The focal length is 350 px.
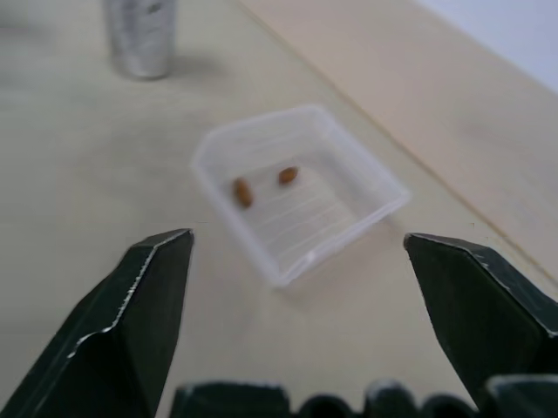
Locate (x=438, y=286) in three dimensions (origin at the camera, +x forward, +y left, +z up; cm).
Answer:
(8.5, -4.1, -1.9)

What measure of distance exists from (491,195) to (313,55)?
259mm

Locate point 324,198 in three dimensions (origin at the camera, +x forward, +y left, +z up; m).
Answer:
(0.273, -0.040, 0.008)

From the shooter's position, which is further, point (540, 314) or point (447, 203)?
point (447, 203)

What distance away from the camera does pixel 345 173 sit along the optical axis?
0.971ft

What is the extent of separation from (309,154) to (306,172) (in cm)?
2.2

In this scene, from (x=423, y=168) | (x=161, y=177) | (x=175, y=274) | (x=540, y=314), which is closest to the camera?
(x=540, y=314)

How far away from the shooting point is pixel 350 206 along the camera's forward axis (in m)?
0.27

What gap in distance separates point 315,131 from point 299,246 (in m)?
0.13

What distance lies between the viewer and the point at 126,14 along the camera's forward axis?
9.82 inches

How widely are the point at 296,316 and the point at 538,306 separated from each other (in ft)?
0.49

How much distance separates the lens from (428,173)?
326 mm

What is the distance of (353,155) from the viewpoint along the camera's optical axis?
312 mm

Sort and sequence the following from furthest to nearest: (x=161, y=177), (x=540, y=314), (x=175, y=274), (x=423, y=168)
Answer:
(x=423, y=168) → (x=161, y=177) → (x=175, y=274) → (x=540, y=314)

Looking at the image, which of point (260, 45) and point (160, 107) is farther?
point (260, 45)

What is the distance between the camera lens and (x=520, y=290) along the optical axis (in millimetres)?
64

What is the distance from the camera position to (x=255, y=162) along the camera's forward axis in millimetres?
277

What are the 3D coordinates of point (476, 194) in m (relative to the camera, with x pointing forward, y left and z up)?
(0.323, -0.191, 0.013)

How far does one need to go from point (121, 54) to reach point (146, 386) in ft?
0.95

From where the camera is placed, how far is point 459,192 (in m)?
0.32

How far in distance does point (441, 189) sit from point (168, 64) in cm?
27.7

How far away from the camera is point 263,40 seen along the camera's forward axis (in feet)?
1.38

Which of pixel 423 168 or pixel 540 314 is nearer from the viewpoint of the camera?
pixel 540 314
